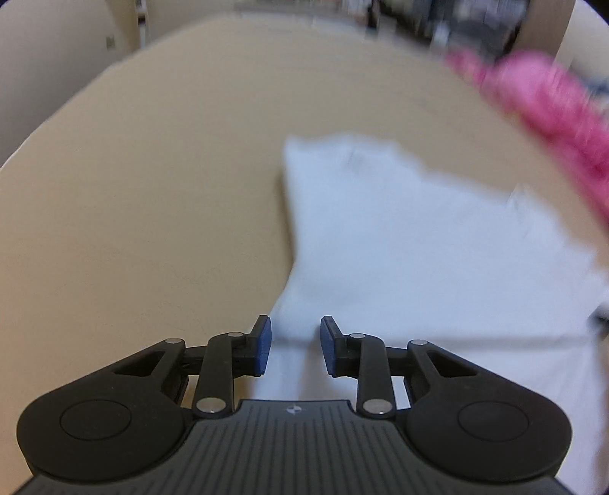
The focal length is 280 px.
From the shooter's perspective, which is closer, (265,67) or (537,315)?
(537,315)

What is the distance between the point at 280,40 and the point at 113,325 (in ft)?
2.727

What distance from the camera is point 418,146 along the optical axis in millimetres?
365

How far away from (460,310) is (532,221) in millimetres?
268

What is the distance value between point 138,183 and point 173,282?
0.389 ft

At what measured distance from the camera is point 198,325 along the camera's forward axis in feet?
0.552

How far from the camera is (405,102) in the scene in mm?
479

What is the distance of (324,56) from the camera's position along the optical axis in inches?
23.06

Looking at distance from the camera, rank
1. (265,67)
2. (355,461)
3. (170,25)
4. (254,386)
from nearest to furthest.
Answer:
(355,461), (254,386), (265,67), (170,25)

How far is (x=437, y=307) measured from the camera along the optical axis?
18.4 cm

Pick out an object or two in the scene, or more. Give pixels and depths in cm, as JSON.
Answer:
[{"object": "white garment", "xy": [399, 244], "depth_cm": 20.8}]

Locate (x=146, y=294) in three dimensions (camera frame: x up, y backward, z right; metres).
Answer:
(-0.028, -0.173, -0.104)

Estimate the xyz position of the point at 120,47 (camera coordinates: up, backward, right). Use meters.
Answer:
(1.347, -1.195, -1.169)

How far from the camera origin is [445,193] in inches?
10.04

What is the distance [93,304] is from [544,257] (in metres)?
0.474

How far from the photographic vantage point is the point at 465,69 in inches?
39.10

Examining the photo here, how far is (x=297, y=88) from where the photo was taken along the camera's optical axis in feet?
1.355

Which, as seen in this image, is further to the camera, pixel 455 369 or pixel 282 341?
pixel 282 341
